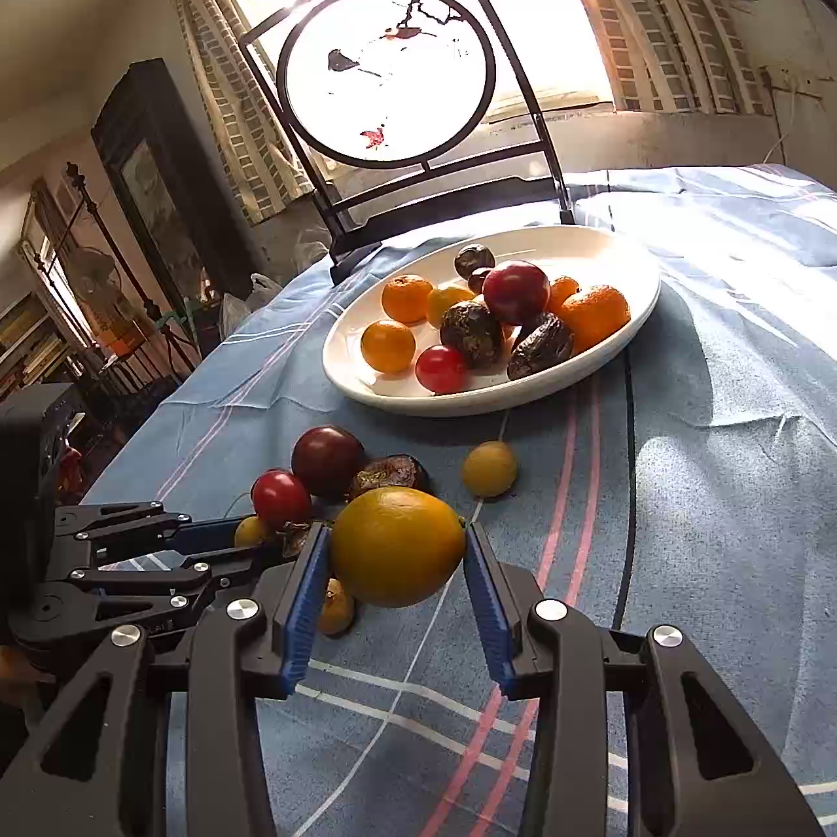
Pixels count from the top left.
**A hand reaching in from which edge of the photo is less likely to knock the white plate seen at (x=593, y=256), left or right?**
left

**In a right-to-left scan of the image, is the white plate seen at (x=593, y=256) met after or before the midpoint?**
before

